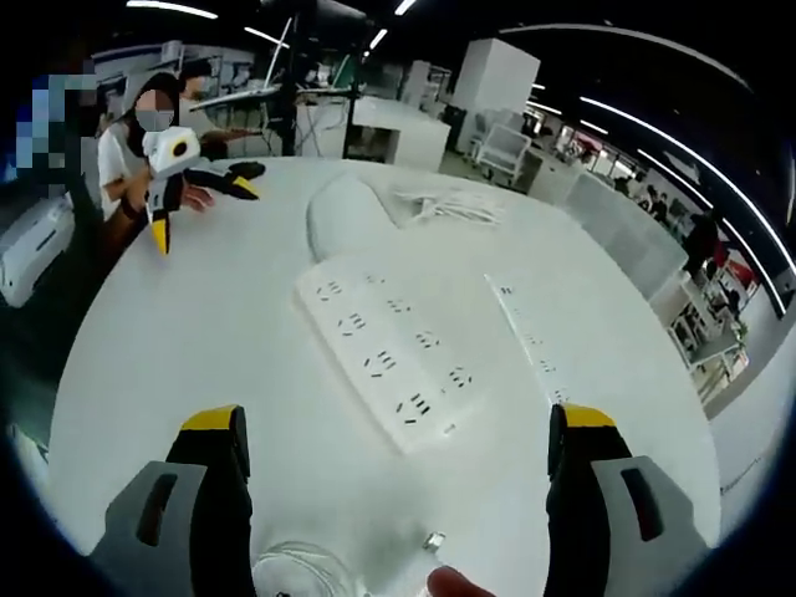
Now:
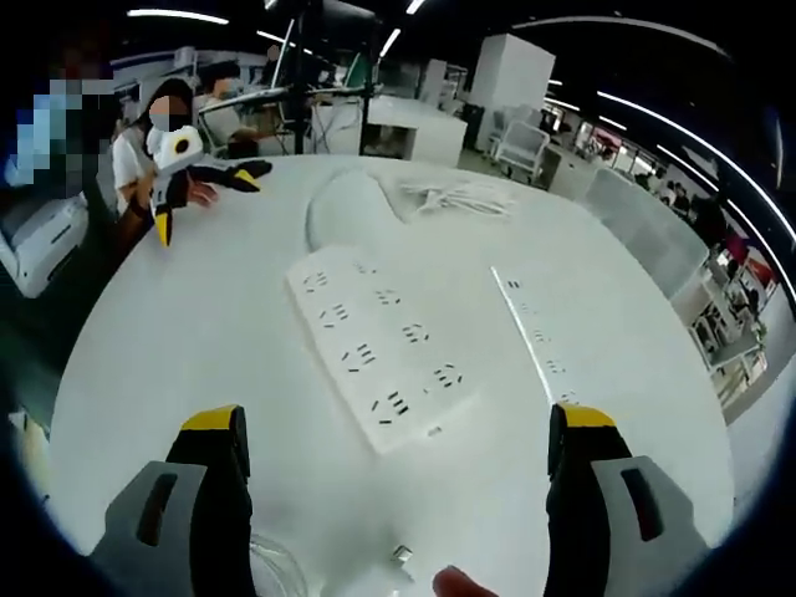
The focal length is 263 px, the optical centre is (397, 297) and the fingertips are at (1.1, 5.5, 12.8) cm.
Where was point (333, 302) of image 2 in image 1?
[349, 311]
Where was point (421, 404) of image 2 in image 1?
[440, 404]
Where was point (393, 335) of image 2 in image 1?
[408, 341]
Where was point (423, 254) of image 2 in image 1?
[423, 262]
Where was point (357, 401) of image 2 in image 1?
[381, 404]
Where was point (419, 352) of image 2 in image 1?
[433, 357]
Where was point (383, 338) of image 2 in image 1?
[400, 345]
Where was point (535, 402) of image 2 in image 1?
[535, 402]
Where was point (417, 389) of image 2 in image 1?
[436, 390]
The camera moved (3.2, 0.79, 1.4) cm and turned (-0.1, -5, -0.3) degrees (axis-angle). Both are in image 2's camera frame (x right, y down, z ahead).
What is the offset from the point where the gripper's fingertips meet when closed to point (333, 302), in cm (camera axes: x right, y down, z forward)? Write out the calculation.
Match in image 1: (349, 311)
Lens distortion: small
Without the rotation = (349, 311) rotated by (0.1, 5, 0.3) degrees = (372, 310)
Parallax in x = 372 - 333 = 39 px
Pixels from centre = 372 - 397 = -25 px
Depth = (focal length · move right - pixels from centre · move ahead) / parallax = (263 · 3.2 - (-25) · 1.4) / 39 = (841.6 - (-35)) / 39 = 876.6 / 39 = 22.5 cm
Right of the camera = (x - centre x) · depth / focal length = (333 - 397) · 22.5 / 263 = -5.5 cm
Down from the camera = (y - centre y) · depth / focal length = (302 - 297) · 22.5 / 263 = 0.4 cm
Offset = (right, down, depth) - fingertips = (-5.5, 0.4, 22.5) - (1.1, 5.5, 12.8) = (-6.6, -5.1, 9.7) cm
Between the fingers? no
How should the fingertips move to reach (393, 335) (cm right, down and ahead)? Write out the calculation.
Match in image 1: (408, 341)
Lens distortion: small
Without the rotation = (408, 341) rotated by (0.1, 5, 0.3) degrees = (431, 341)
Parallax in x = 431 - 393 = 38 px
Pixels from centre = 431 - 397 = 34 px
Depth = (focal length · move right - pixels from centre · move ahead) / parallax = (263 · 3.2 - 34 · 1.4) / 38 = (841.6 - 47.6) / 38 = 794 / 38 = 20.9 cm
Right of the camera = (x - centre x) · depth / focal length = (393 - 397) · 20.9 / 263 = -0.3 cm
Down from the camera = (y - centre y) · depth / focal length = (335 - 297) · 20.9 / 263 = 3.0 cm
Offset = (right, down, depth) - fingertips = (-0.3, 3.0, 20.9) - (1.1, 5.5, 12.8) = (-1.4, -2.5, 8.1) cm
Between the fingers? no
